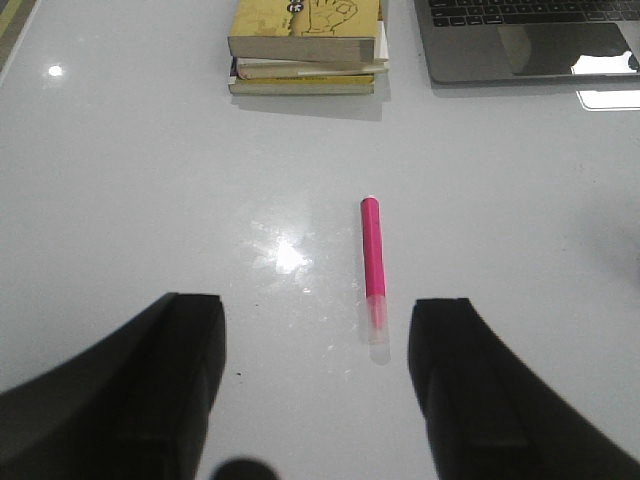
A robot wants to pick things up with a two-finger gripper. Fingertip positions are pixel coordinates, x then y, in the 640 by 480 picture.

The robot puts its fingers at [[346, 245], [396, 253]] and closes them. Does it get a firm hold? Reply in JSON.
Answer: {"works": true}

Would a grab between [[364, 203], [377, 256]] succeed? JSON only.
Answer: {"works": false, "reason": "finger_hits_object"}

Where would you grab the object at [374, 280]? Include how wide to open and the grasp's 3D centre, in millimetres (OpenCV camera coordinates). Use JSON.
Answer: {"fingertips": [[335, 248], [408, 243]], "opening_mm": 62, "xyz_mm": [43, 24, 414]}

